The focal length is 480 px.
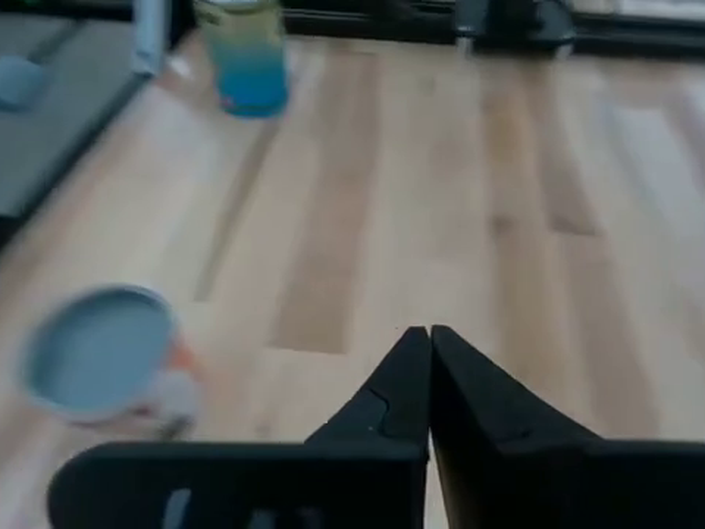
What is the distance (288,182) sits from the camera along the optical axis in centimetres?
35.5

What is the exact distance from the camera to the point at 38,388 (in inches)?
7.70

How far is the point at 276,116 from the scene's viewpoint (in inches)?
16.15

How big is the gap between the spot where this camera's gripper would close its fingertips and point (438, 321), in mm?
171

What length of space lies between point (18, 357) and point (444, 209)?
0.268m

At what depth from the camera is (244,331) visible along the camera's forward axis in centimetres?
27.5

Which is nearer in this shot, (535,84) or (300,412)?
(300,412)

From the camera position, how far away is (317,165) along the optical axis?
36.9 centimetres

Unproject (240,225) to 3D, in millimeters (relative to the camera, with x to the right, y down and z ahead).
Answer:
(-75, -26, 329)

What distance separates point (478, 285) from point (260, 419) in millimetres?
146

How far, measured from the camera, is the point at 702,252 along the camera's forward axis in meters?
0.303

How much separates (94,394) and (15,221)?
20.7 centimetres

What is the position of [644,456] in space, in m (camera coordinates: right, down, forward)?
(0.022, 0.015, 0.035)

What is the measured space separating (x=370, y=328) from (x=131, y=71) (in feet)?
1.155

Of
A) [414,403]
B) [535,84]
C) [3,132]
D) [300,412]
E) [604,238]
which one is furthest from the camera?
[535,84]

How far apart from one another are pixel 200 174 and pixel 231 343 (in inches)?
5.98

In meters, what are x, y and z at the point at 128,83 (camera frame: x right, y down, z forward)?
(-0.200, -0.163, 0.445)

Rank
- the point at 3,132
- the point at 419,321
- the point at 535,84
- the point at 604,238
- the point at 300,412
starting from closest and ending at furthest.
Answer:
the point at 300,412
the point at 419,321
the point at 604,238
the point at 3,132
the point at 535,84

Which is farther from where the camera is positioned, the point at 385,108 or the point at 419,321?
the point at 385,108

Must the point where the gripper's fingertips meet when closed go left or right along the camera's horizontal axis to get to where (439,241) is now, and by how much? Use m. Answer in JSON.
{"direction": "right", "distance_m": 0.040}

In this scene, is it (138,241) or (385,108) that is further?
(385,108)

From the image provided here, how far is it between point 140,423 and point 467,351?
0.185 metres

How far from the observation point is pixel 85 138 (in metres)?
0.389

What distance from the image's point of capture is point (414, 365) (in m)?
0.083

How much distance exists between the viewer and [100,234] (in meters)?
0.328

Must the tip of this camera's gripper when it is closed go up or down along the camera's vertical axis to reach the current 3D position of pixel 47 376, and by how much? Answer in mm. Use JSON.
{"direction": "down", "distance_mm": 26}

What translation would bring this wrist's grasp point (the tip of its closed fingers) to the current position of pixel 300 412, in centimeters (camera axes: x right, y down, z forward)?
(-4.3, 5.4, 13.5)
